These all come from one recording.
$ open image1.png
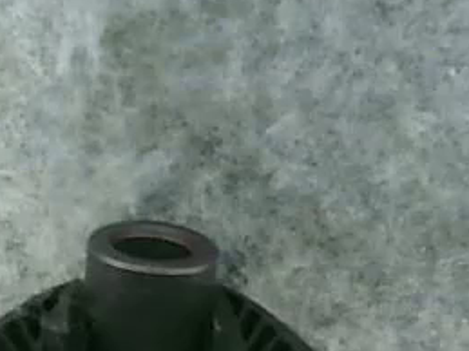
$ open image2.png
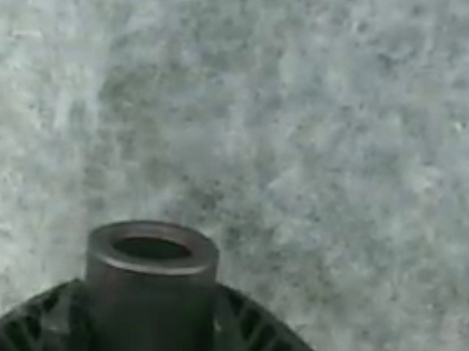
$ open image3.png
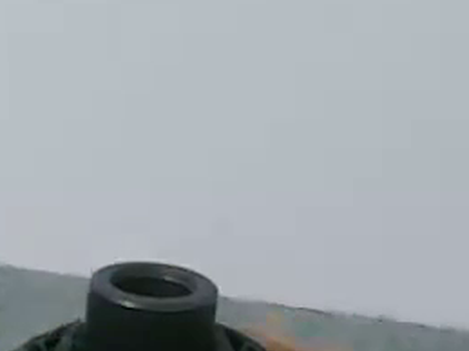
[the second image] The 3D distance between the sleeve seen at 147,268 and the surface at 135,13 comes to 4 cm.
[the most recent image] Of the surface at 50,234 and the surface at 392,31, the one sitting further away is the surface at 50,234.
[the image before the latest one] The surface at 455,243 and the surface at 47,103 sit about 7 cm from each other.
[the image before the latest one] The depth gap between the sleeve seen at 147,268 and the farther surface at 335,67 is 2 cm.
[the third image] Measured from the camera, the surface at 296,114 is 40 cm away.
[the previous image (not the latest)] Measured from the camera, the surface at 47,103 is 13 cm away.
